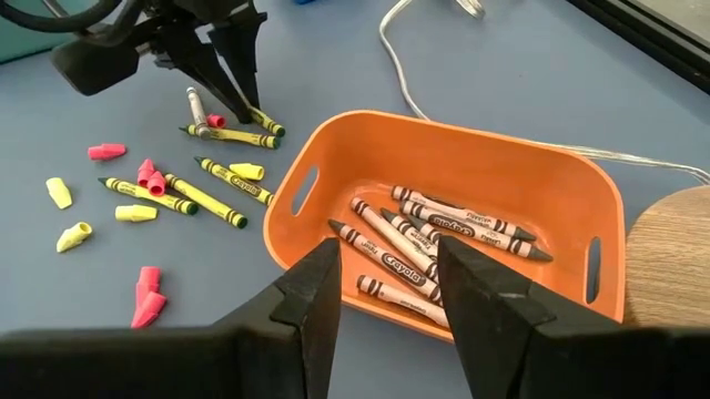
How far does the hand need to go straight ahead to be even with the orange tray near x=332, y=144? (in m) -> I'd say 0.118 metres.
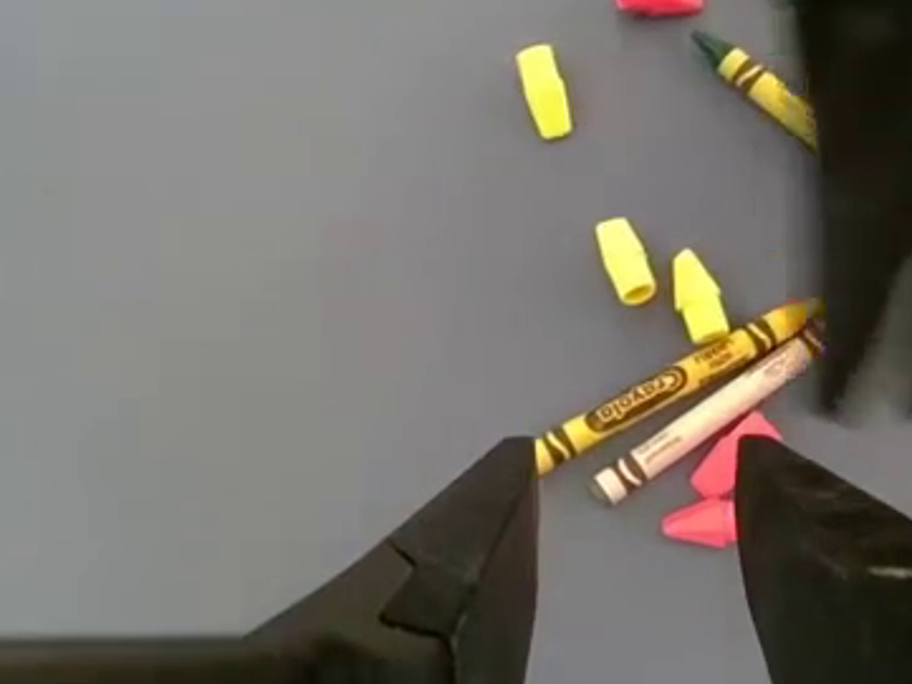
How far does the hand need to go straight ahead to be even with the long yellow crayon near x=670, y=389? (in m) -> I'd say 0.100 metres.
